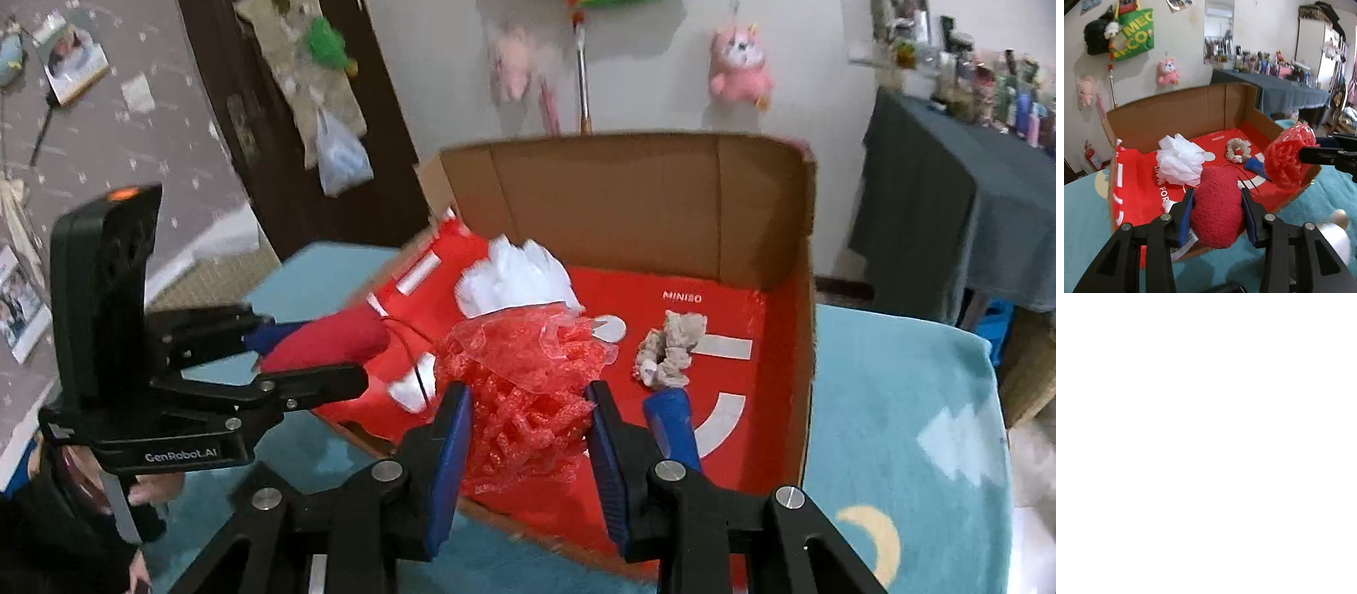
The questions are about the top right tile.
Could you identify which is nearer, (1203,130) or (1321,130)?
(1203,130)

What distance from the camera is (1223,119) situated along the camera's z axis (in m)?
0.368

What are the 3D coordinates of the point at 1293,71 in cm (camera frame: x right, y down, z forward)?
(88.7, -85.4, 115.1)

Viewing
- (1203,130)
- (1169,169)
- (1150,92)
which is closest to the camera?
(1169,169)

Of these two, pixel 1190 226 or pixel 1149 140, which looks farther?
pixel 1149 140

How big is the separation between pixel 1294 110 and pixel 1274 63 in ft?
1.818

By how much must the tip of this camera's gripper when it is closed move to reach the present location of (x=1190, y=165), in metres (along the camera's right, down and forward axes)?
(-0.041, -0.012, 0.110)

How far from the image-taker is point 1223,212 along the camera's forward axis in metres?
0.084

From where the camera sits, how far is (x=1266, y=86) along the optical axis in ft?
2.471

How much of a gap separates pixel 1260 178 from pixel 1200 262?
0.196 metres

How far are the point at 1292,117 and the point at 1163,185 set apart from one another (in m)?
1.373

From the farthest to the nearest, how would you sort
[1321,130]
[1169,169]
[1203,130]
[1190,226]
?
[1321,130] → [1203,130] → [1169,169] → [1190,226]

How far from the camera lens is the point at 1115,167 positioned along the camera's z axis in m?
0.213

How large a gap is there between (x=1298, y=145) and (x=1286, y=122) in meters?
0.393

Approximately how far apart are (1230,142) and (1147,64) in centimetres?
106.7

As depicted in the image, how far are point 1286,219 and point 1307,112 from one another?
1684 millimetres

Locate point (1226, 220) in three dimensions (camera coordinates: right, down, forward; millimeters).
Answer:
(10, 48, 80)

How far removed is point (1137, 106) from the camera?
9.87 inches

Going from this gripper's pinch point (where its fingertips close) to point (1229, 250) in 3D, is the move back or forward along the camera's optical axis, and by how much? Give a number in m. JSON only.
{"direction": "forward", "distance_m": 0.036}

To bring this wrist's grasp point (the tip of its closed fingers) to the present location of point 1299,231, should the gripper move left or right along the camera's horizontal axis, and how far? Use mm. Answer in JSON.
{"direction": "right", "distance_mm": 48}

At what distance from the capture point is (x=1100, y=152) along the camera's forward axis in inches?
44.40

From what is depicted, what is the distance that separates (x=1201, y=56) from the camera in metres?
1.055

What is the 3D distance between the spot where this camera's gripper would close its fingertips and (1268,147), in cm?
7.4

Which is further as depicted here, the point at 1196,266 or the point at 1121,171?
the point at 1121,171

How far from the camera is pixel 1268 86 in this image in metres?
0.738

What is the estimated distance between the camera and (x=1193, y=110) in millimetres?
318

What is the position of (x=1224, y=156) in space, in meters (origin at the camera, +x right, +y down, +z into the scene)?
(0.033, 0.023, 0.318)
